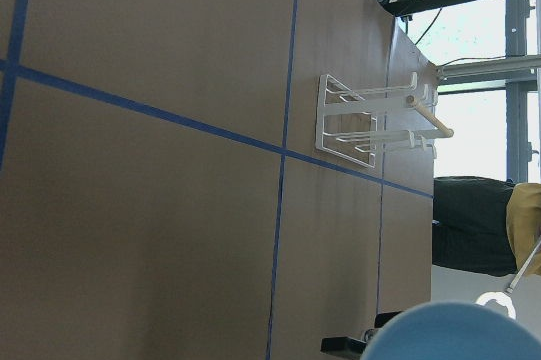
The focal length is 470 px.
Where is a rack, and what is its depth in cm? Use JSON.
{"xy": [361, 139], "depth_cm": 85.6}
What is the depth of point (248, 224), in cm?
63.6
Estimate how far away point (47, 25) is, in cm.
40.1
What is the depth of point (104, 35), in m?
0.449
